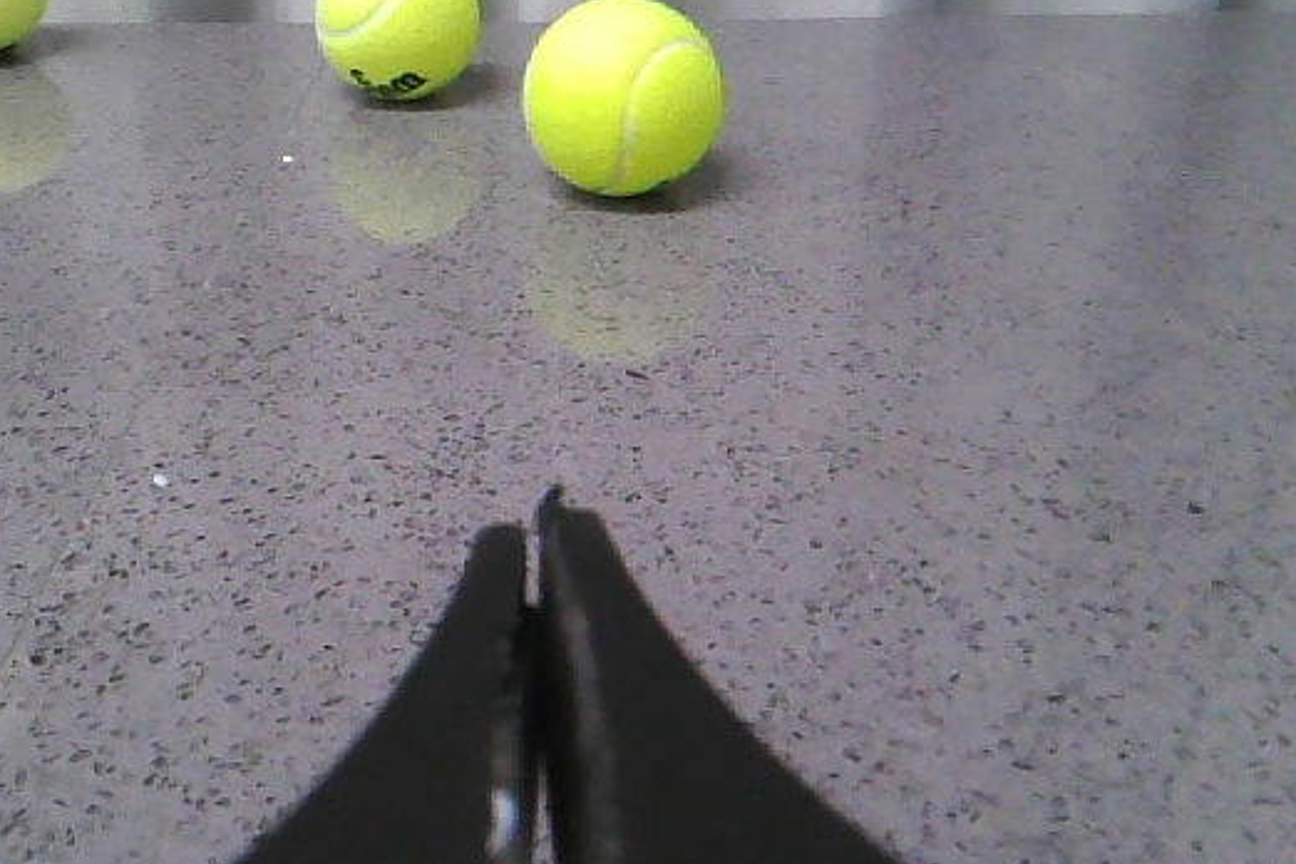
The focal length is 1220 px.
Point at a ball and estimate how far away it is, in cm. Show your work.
Pixel: (621, 90)
Endpoints: (527, 126), (717, 62)
Span in the image = √((717 − 527)² + (126 − 62)²) = 200 px
Real span ≈ 6.6 cm
Depth = focal length × real span ÷ span in the image = 1220 × 6.6 ÷ 200 = 40.3 cm
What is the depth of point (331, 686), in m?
0.216
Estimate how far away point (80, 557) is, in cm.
24.8
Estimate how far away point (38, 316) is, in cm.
34.2
